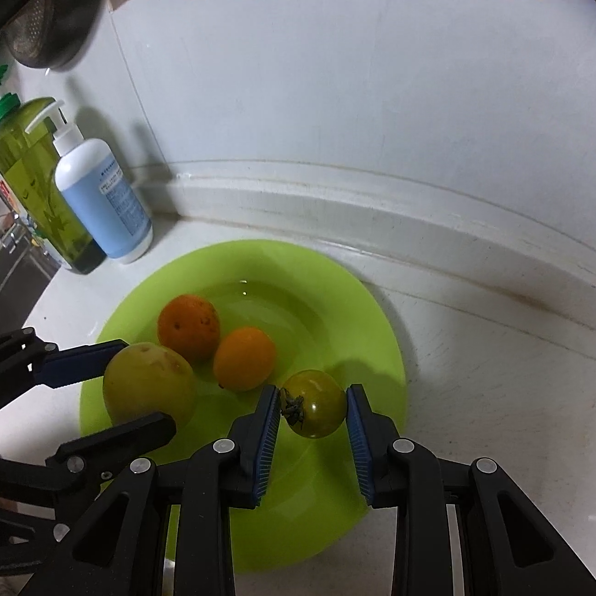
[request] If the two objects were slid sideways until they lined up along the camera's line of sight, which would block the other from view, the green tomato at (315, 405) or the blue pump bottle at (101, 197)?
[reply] the green tomato
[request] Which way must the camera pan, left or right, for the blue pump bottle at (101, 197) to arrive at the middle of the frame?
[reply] left
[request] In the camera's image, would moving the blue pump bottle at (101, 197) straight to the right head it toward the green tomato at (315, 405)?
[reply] yes
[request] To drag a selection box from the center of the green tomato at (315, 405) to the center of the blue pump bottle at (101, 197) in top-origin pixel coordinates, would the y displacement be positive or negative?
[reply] negative
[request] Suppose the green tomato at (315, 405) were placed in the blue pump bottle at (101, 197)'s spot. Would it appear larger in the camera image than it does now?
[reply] no
